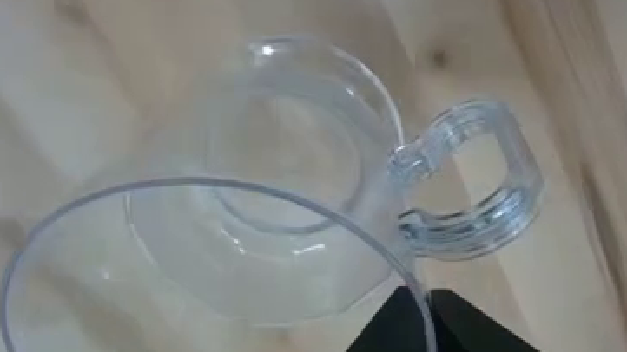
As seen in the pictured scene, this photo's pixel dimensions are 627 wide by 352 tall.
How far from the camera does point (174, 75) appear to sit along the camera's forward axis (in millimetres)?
198

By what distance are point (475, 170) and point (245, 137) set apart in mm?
80

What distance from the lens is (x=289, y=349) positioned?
0.242 metres

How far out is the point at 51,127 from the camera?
0.708ft

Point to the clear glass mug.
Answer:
[268,200]

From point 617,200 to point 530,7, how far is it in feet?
0.236

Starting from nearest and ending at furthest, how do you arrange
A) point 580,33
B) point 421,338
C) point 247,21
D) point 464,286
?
1. point 421,338
2. point 580,33
3. point 247,21
4. point 464,286

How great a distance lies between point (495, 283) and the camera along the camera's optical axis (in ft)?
0.667

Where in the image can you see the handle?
(475, 200)

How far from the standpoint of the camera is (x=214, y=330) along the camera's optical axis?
0.246 m

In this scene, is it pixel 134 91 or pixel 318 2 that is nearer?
pixel 318 2

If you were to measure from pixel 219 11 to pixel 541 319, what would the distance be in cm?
15.9

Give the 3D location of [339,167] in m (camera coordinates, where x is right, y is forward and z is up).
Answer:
(0.010, 0.197, 0.003)

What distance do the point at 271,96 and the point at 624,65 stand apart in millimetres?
113

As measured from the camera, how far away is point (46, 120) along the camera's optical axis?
215mm

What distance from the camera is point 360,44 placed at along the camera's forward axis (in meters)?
0.180

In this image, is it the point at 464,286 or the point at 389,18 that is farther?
the point at 464,286

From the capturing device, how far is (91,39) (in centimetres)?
19.9

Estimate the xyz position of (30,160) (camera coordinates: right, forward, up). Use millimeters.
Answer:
(-103, 224, 5)
